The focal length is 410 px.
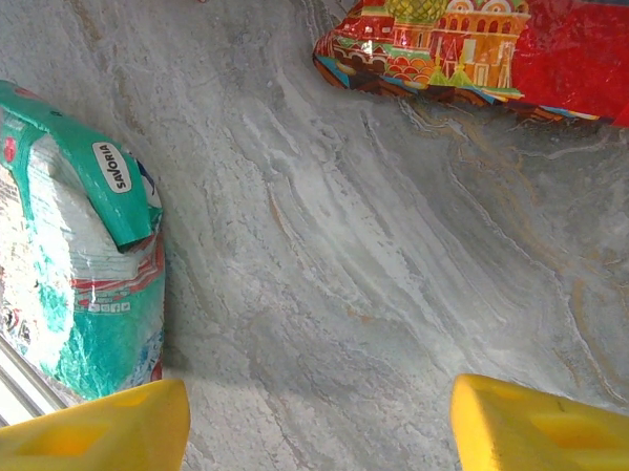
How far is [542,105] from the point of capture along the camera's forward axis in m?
0.131

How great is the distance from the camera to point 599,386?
160mm

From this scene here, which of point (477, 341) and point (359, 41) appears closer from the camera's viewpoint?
point (359, 41)

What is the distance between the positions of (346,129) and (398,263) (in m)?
0.063

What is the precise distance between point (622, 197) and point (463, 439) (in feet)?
0.394

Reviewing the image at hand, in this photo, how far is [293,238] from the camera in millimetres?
192

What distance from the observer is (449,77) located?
136 mm

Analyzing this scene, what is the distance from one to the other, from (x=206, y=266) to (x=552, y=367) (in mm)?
162

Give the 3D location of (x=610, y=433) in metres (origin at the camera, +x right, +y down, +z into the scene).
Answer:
(0.047, 0.032, 0.064)

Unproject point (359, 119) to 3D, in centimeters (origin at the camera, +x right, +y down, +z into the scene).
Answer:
(1.9, -5.0, 17.7)

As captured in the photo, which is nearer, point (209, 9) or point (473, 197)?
point (473, 197)

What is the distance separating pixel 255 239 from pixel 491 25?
12.8 centimetres

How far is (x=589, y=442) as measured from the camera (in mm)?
69

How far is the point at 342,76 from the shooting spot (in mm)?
161

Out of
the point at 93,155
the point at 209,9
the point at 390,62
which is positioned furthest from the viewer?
the point at 209,9

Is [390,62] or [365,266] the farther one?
[365,266]

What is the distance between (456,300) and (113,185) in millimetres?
150

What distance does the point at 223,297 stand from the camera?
20.6cm

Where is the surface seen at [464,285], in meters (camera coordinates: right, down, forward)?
(0.063, 0.021, 0.172)

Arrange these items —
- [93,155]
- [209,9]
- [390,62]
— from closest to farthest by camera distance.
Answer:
1. [390,62]
2. [93,155]
3. [209,9]

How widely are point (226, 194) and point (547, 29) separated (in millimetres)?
143

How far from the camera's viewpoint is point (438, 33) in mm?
130

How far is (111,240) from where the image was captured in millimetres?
162
